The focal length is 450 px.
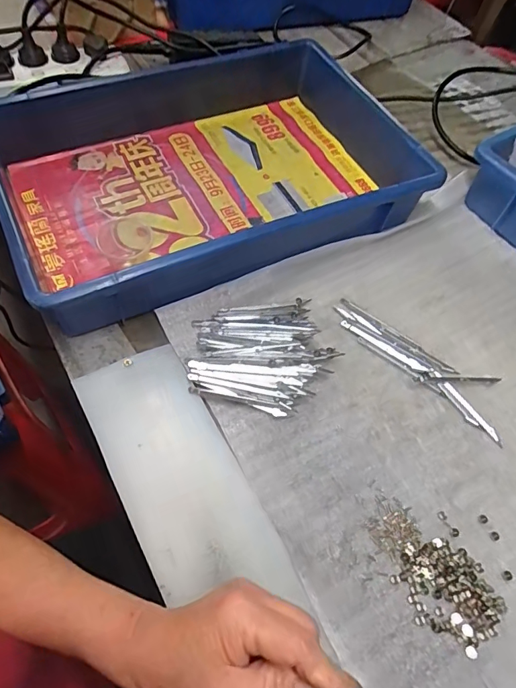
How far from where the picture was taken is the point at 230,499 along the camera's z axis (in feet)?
1.137

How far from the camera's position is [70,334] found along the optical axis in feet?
1.356

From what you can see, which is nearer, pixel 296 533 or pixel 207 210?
pixel 296 533

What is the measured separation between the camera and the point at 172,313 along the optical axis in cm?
43.7

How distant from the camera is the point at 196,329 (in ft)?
1.423

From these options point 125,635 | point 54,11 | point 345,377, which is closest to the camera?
point 125,635

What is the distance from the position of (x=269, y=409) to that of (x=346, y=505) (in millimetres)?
101

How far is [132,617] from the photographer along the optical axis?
249 millimetres

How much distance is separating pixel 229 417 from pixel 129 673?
7.88 inches

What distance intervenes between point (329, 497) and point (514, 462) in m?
0.166

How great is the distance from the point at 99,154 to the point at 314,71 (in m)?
0.284

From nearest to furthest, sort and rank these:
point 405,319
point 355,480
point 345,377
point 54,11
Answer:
point 355,480, point 345,377, point 405,319, point 54,11

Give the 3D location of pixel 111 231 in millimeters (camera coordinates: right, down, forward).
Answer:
(-157, -120, 485)

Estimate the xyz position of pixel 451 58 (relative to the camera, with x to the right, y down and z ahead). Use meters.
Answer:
(0.286, -0.423, 0.699)

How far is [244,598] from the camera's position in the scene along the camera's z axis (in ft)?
0.765

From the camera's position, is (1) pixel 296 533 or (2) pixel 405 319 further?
(2) pixel 405 319

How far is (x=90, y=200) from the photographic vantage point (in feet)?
1.667

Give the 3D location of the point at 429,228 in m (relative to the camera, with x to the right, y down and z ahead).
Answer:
(0.194, -0.131, 0.529)

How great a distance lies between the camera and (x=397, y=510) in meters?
0.365

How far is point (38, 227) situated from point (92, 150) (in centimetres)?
13.5

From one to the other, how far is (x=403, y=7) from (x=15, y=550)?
898 mm

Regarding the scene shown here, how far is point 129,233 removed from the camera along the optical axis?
48.7cm

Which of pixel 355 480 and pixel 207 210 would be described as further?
pixel 207 210
